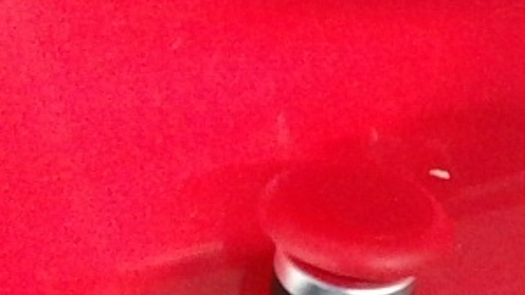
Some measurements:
> width check, the red button at (353, 222) vs 0.018 meters: is it wider
1) No
2) Yes
2)
> what depth is the red button at (353, 222) at
1) 0.142 meters
2) 0.306 meters
3) 0.065 meters
4) 0.030 meters
1)
